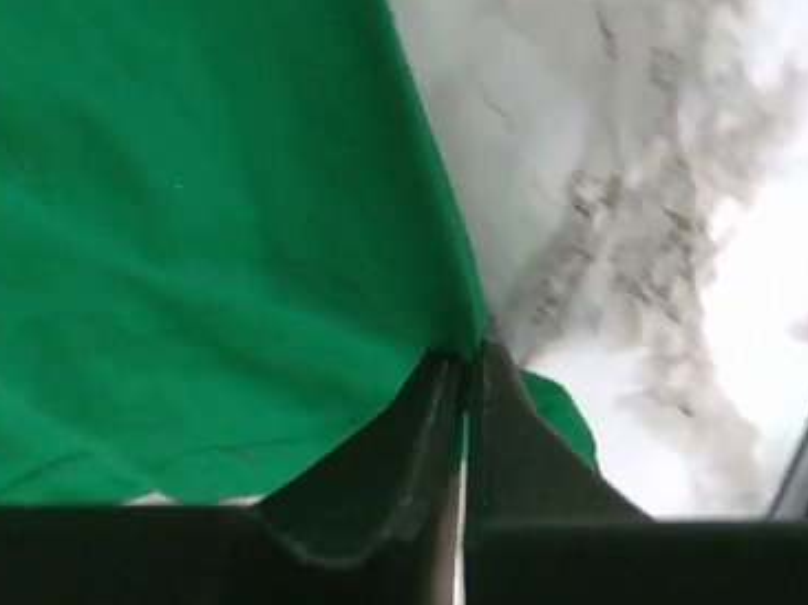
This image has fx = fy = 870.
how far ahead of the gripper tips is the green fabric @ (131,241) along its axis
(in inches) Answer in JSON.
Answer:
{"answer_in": 1.1}
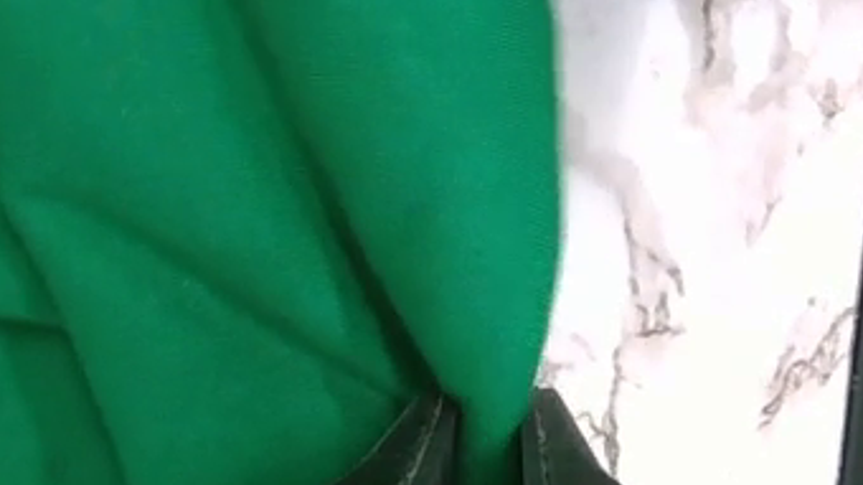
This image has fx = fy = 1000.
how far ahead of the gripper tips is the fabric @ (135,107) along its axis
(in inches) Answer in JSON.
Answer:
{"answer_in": 0.9}
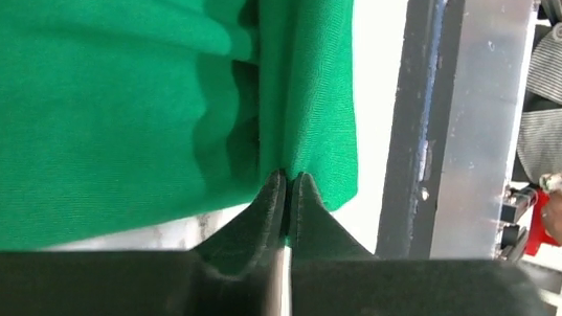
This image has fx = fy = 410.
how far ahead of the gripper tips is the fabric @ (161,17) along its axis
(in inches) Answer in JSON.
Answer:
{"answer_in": 1.2}
